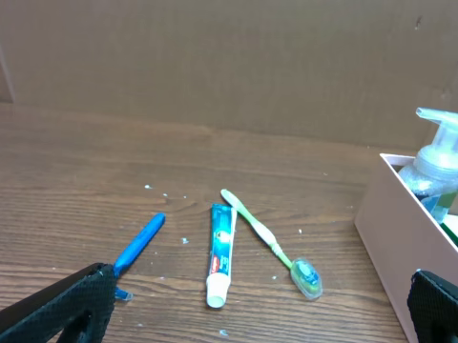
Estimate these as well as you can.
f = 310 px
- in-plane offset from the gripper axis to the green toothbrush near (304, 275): right by 42 millimeters, then down by 146 millimeters
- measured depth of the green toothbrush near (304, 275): 295 millimeters
